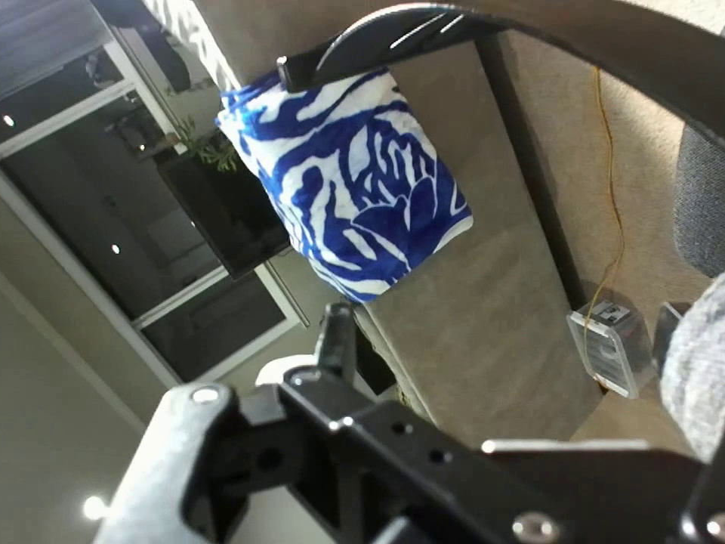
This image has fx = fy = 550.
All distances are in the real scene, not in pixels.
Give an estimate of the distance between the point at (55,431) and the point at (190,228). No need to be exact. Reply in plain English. It comes to 6 ft.
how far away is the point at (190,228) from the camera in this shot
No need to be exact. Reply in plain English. It's about 14 ft away.
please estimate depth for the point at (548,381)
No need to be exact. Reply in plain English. I'd estimate 6 ft.
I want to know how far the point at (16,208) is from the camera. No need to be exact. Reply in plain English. I'd say 13 ft.
